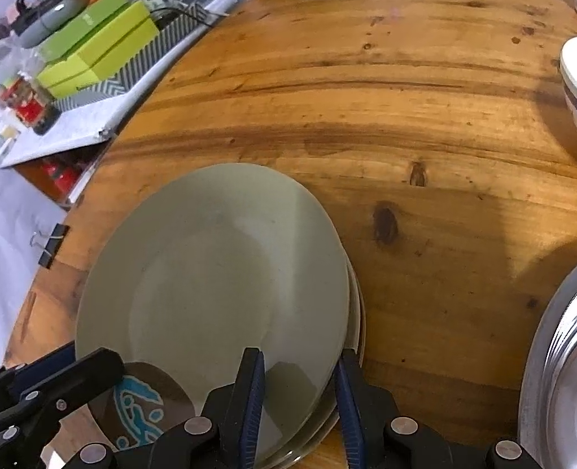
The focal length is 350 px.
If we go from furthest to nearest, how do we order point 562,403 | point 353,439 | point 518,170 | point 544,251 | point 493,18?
point 493,18 → point 518,170 → point 544,251 → point 562,403 → point 353,439

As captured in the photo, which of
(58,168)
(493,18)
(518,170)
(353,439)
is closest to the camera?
(353,439)

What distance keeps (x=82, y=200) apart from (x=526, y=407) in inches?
15.57

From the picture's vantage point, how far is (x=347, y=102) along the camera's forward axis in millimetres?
245

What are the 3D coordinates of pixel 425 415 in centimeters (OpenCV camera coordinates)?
(5.8, 7.5, 12.3)

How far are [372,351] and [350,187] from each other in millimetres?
97

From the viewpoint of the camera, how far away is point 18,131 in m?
0.736

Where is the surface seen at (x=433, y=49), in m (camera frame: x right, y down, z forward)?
(0.123, -0.164, 0.252)

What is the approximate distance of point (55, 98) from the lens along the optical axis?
58.0 centimetres

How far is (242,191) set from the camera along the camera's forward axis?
0.564ft

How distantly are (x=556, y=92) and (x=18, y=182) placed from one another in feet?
4.060

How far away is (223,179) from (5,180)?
3.474ft

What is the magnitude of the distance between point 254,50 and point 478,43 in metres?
0.237

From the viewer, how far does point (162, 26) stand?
1.649 feet

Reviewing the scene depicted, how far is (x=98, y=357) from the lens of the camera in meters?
0.135

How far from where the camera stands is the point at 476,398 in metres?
0.118

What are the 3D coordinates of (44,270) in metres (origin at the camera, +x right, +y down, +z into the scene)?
(-0.252, 0.030, 0.293)

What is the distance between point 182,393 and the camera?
138mm

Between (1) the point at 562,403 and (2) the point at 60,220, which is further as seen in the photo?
(2) the point at 60,220

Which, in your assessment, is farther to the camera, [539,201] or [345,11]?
[345,11]

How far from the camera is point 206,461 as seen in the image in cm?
6.4

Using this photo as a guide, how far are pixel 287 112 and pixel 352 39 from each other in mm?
121
